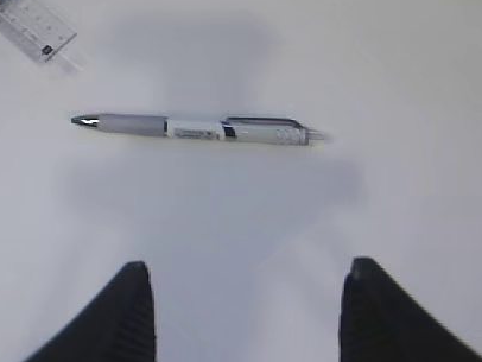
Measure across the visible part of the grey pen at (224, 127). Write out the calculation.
Physical size ≈ 14.6 cm
Edge pixels: (73, 118), (320, 134)
Apparent size = √((320 − 73)² + (134 − 118)²) = 248 px
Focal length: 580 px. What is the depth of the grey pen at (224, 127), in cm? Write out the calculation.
Depth = focal length × physical size ÷ apparent size = 580 × 14.6 ÷ 248 = 34.1 cm
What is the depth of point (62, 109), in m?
0.35
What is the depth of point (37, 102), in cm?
34.8
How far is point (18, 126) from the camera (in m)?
0.34
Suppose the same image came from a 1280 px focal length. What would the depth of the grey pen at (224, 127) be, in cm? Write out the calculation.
Depth = focal length × physical size ÷ apparent size = 1280 × 14.6 ÷ 248 = 75.4 cm
